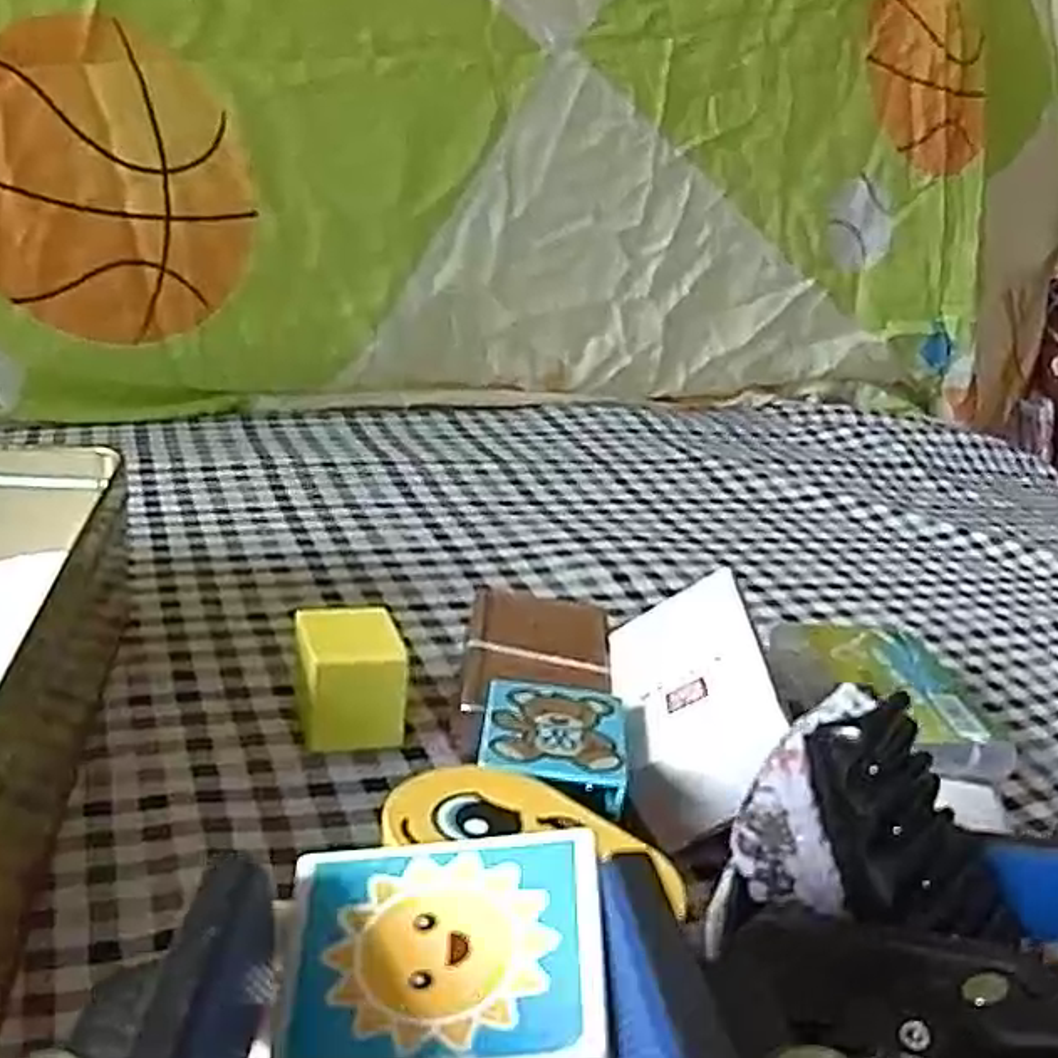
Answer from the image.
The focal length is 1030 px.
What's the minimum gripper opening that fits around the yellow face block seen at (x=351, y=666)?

Approximately 28 millimetres

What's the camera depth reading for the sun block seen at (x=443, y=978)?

Approximately 110 millimetres

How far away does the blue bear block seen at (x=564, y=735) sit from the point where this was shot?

Approximately 224 millimetres

